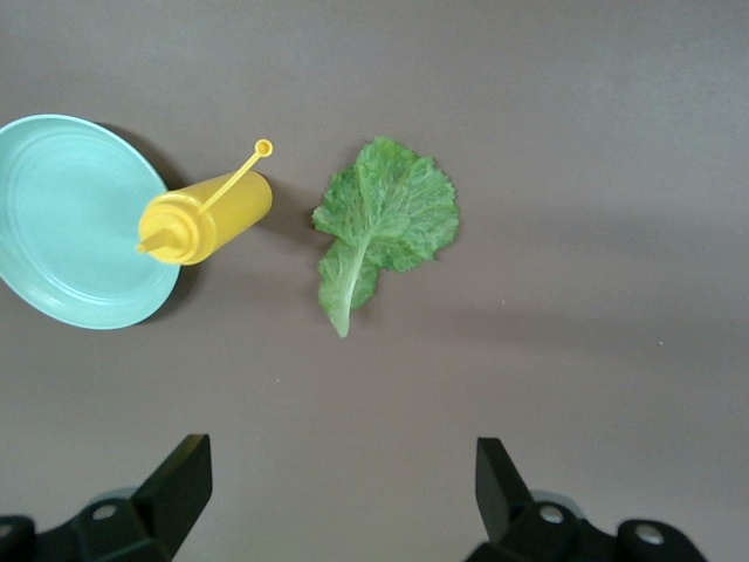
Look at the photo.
Which direction, left or right, would you tug the yellow squeeze bottle located at (191,221) to get it nearer the middle of the image? Right.
The yellow squeeze bottle located at (191,221) lands on which side, left or right, if the image is flipped side-to-side? Right.
A vertical line starts at the photo's centre and slides sideways. To cross the mint-green plate located at (76,186) before reaching a side edge, which way should it slide, right or left? Left.
